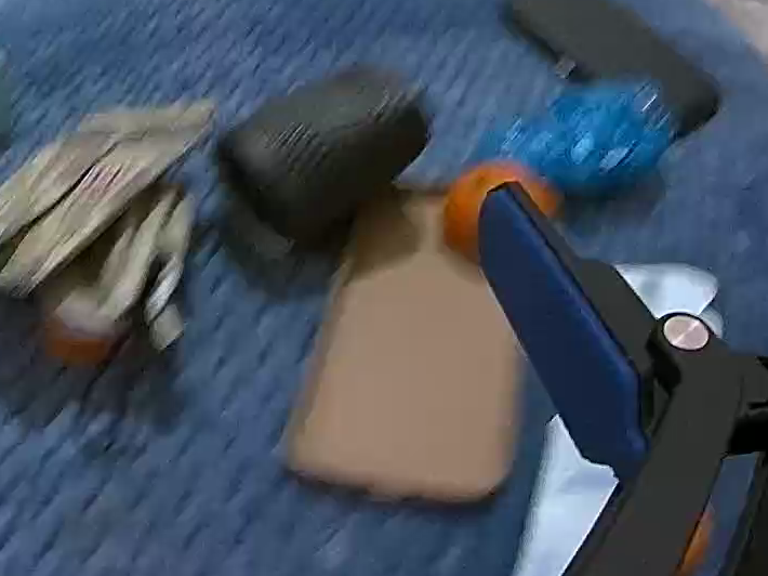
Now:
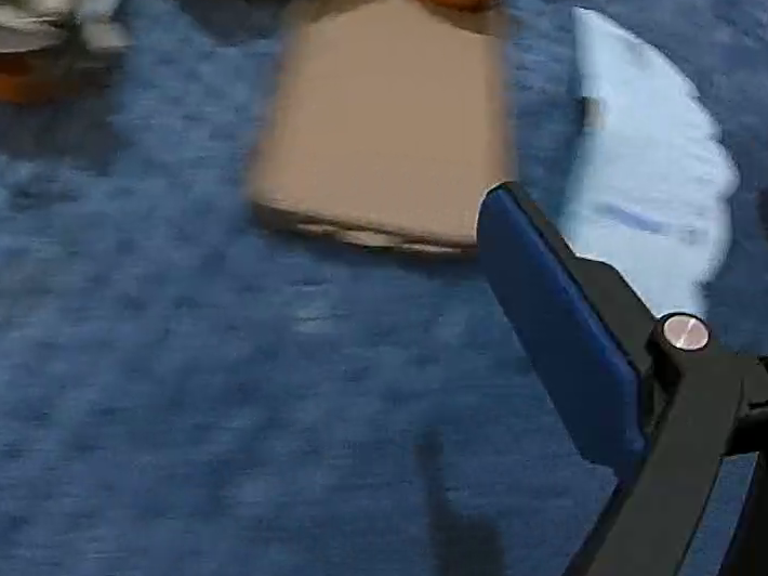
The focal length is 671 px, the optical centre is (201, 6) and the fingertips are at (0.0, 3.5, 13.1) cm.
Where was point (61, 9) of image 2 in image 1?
[129, 303]
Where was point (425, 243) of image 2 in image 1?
[439, 494]
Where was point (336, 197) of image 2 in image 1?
[365, 454]
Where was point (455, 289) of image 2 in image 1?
[458, 530]
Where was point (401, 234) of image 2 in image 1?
[419, 486]
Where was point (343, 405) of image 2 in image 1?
out of view
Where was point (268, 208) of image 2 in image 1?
[304, 464]
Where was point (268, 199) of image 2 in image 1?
[305, 456]
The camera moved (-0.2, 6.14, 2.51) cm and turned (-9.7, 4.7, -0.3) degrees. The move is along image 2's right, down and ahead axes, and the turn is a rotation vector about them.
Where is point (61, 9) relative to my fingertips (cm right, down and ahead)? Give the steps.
In image 1: (129, 303)
Lens distortion: too large to triangulate
Depth: about 19.0 cm
Right of the camera = (x - centre x) * depth / focal length = (61 - 201) * 19.0 / 671 = -4.0 cm
Down from the camera = (y - centre y) * depth / focal length = (9 - 6) * 19.0 / 671 = 0.1 cm
Offset = (right, down, depth) - fingertips = (-4.0, 0.1, 19.0) - (0.0, 3.5, 13.1) = (-4.0, -3.4, 5.9) cm
Between the fingers? no
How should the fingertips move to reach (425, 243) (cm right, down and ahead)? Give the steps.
In image 1: (439, 494)
Lens distortion: too large to triangulate
Depth: about 16.5 cm
Right of the camera: about 6.0 cm
Down from the camera: about 6.3 cm
Offset = (right, down, depth) - fingertips = (6.0, 6.3, 16.5) - (0.0, 3.5, 13.1) = (6.0, 2.8, 3.4) cm
Between the fingers? no
